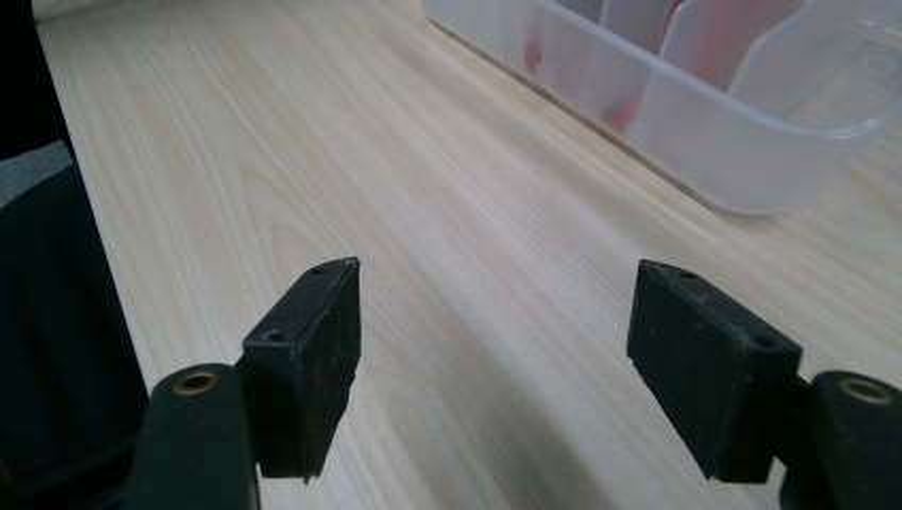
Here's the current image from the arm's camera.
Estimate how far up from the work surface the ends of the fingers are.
5.1 cm

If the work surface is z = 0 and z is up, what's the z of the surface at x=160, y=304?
0.0 cm

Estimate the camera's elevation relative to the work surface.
15.0 cm

